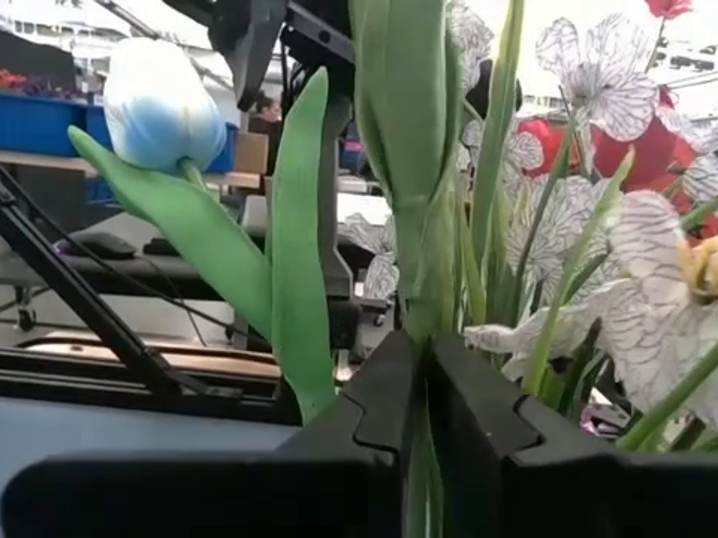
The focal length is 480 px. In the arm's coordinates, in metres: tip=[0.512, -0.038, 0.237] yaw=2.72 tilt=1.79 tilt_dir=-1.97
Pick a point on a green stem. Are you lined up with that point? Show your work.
Green stem: pixel (406, 224)
Spot straight below the gripper: (421, 352)
Gap right in the image ≈ -0.007 m
Gap up in the image ≈ 0.008 m
Image right, in the arm's axes = (cos(yaw), sin(yaw)) = (cos(2.72), sin(2.72)) = (-0.912, 0.409)
Image up, in the arm's axes = (-sin(yaw), cos(yaw)) = (-0.409, -0.912)
Move = gap right × image right + gap up × image up = -0.007 × (-0.912, 0.409) + 0.008 × (-0.409, -0.912) = (0.003, -0.010) m
Goal = tip + move = (0.512, -0.038) + (0.003, -0.010) = (0.515, -0.048) m
Length of the move = √(0.003² + (-0.010)²) = 0.010 m
Lined up (within 0.02 m)? 0.010 < 0.02, so yes
